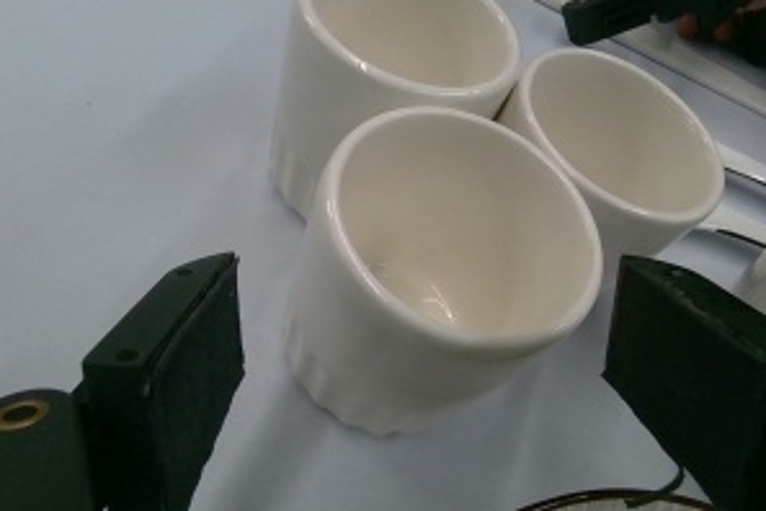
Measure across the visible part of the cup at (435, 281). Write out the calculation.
Physical size ≈ 5.8 cm
Edges: (338, 151), (506, 377)
Size in the image = √((506 - 338)² + (377 - 151)²) = 282 px
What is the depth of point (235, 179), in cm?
19.0
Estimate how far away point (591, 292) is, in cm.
9.5
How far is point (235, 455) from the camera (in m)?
0.143
